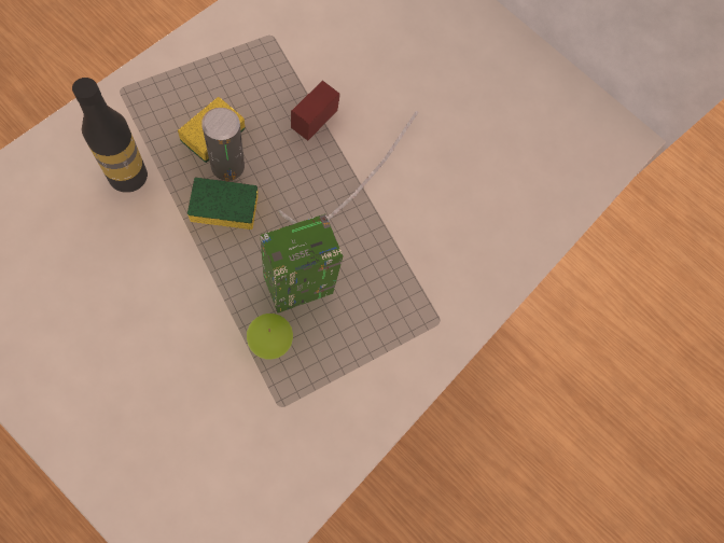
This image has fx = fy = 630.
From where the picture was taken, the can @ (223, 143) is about 90cm away.
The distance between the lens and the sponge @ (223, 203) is 97cm.
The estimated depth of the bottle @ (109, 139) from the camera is 85cm.
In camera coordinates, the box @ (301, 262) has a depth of 81cm.
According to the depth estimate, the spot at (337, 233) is 101cm from the camera.
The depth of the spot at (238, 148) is 94cm.
